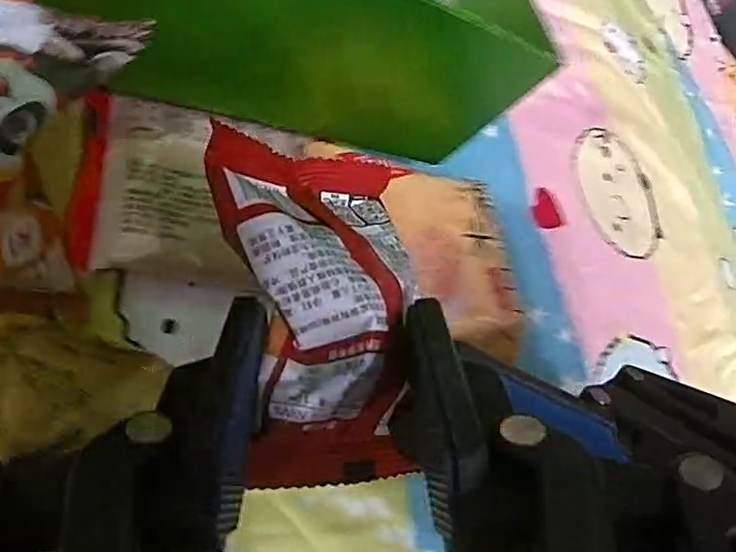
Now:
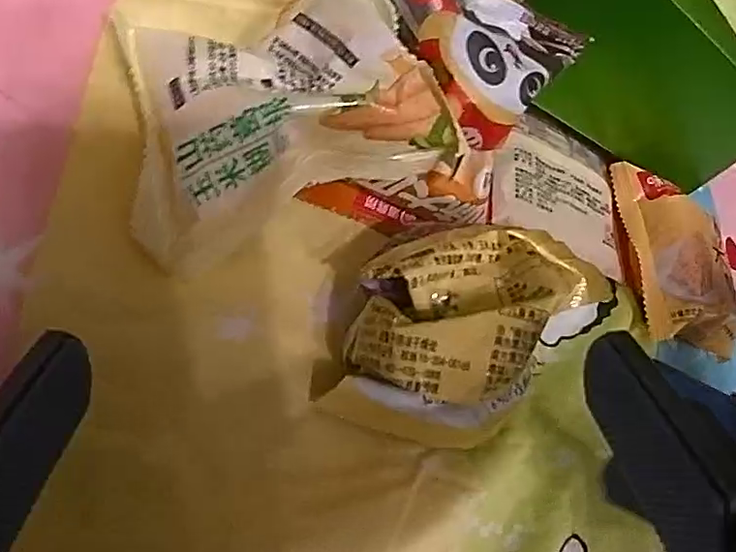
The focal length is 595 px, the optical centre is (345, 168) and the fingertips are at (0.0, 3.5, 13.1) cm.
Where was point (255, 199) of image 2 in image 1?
out of view
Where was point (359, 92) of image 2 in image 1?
out of view
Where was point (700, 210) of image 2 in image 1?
[446, 187]
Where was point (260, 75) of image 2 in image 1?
out of view
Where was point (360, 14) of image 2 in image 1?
out of view
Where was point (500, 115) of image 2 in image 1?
out of view
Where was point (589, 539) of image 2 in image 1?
out of view
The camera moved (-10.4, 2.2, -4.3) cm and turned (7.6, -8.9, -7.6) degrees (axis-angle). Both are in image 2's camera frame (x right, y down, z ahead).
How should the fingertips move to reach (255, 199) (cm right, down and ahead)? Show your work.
In image 1: out of view, so can't triangulate
Estimated depth: about 13.9 cm
Right of the camera = (x - centre x) * depth / focal length = (255 - 345) * 13.9 / 595 = -2.1 cm
Down from the camera = (y - centre y) * depth / focal length = (199 - 168) * 13.9 / 595 = 0.7 cm
From the fingertips = (right, down, depth) - fingertips = (-2.1, 0.7, 13.9) - (0.0, 3.5, 13.1) = (-2.1, -2.8, 0.8) cm
Between the fingers? no
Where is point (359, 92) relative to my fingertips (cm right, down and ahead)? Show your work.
In image 1: out of view, so can't triangulate
Estimated depth: about 14.2 cm
Right of the camera = (x - centre x) * depth / focal length = (359 - 345) * 14.2 / 595 = 0.3 cm
Down from the camera = (y - centre y) * depth / focal length = (92 - 168) * 14.2 / 595 = -1.8 cm
From the fingertips = (right, down, depth) - fingertips = (0.3, -1.8, 14.2) - (0.0, 3.5, 13.1) = (0.3, -5.3, 1.1) cm
Between the fingers? no
